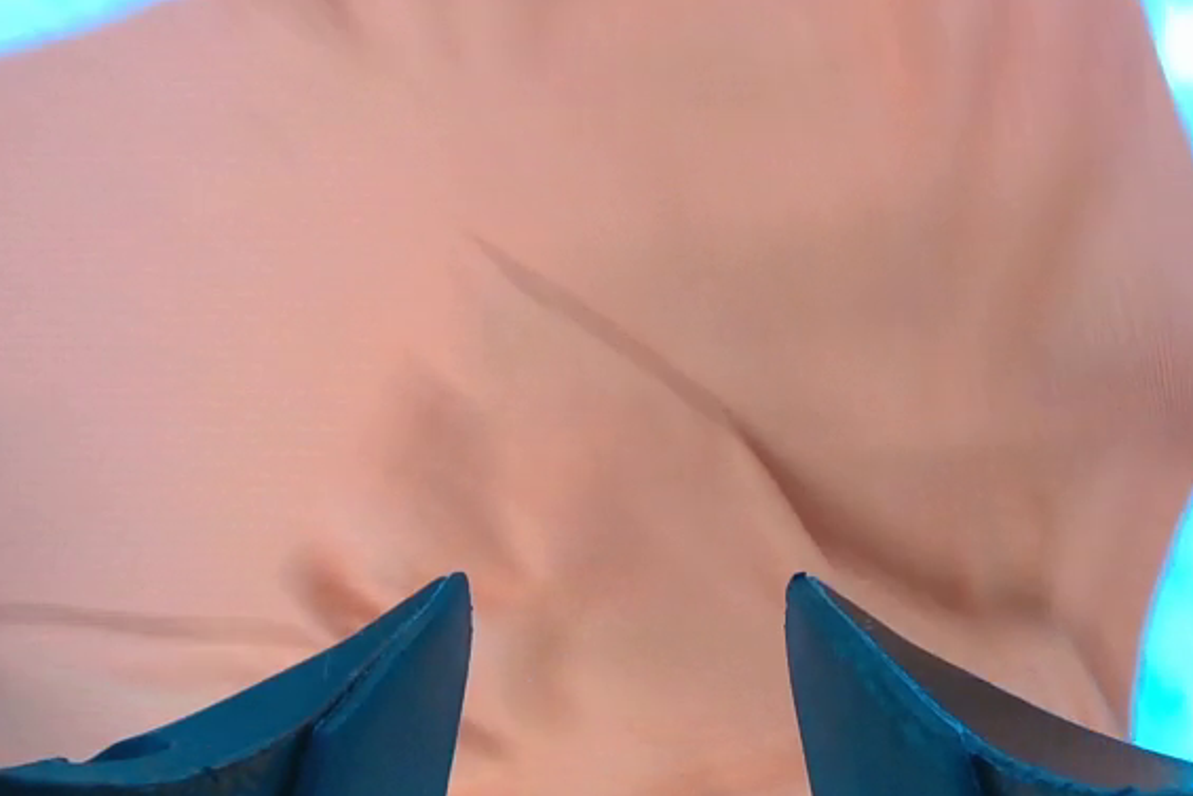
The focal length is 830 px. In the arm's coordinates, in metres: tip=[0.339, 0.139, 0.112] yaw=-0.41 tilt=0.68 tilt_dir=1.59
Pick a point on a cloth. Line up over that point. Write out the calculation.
Cloth: pixel (623, 298)
Going straight down, the gripper lands at: (741, 468)
Offset right in the picture: about -0.035 m
Offset up in the picture: about 0.048 m
Picture right, in the arm's axes = (cos(yaw), sin(yaw)) = (cos(-0.41), sin(-0.41)) = (0.917, -0.399)
Picture up, in the arm's axes = (-sin(yaw), cos(yaw)) = (0.399, 0.917)
Move = offset right * picture right + offset up * picture up = -0.035 * (0.917, -0.399) + 0.048 * (0.399, 0.917) = (-0.013, 0.058) m
Target = tip + move = (0.339, 0.139) + (-0.013, 0.058) = (0.326, 0.197) m
Distance to move = sqrt((-0.013)^2 + 0.058^2) = 0.059 m
Lined up already (within 0.02 m)? 0.059 >= 0.02, so no
